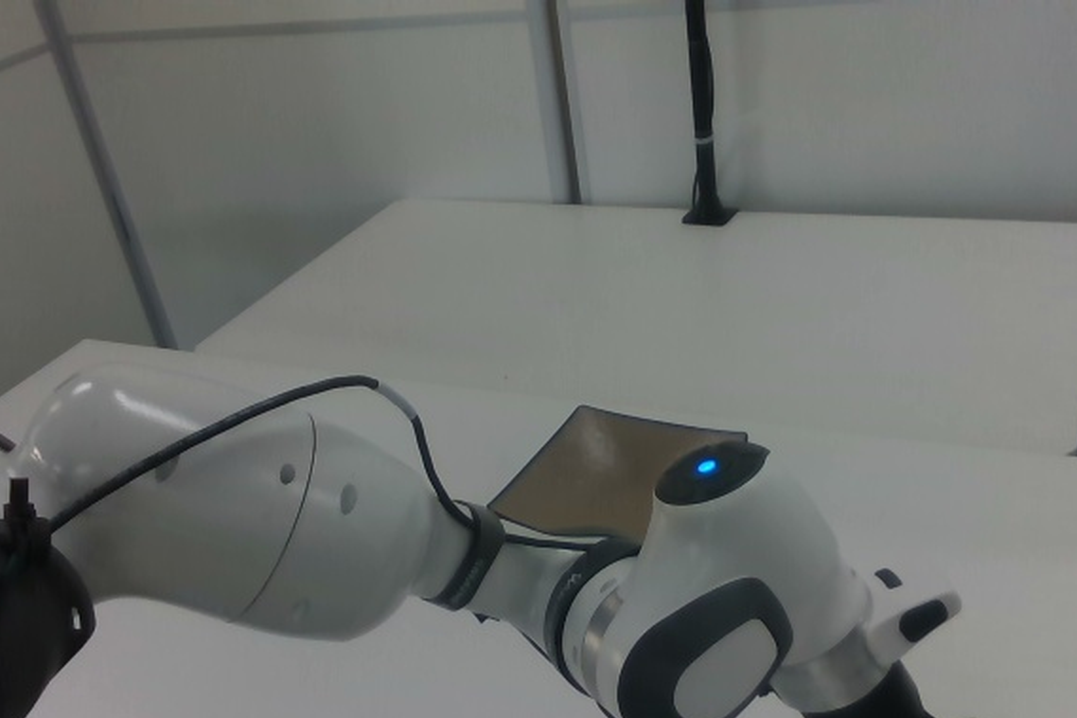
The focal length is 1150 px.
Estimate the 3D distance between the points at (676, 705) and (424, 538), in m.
0.177
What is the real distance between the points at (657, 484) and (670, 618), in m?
0.084
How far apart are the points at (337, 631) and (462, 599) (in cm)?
15.7
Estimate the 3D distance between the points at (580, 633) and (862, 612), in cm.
17.3
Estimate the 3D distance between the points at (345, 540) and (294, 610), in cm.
4.1
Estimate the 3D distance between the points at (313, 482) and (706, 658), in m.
0.244
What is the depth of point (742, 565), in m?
0.652
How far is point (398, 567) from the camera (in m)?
0.550
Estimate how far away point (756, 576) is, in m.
0.656
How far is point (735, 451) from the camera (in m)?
0.671
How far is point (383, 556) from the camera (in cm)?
54.0
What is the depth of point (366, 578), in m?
0.537
